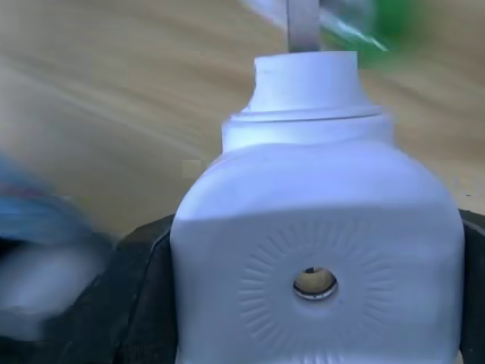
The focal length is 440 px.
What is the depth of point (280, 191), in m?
0.079
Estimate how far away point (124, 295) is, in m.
0.066
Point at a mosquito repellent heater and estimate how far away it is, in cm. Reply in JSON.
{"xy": [317, 286], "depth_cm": 8.6}
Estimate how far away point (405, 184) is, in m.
0.078
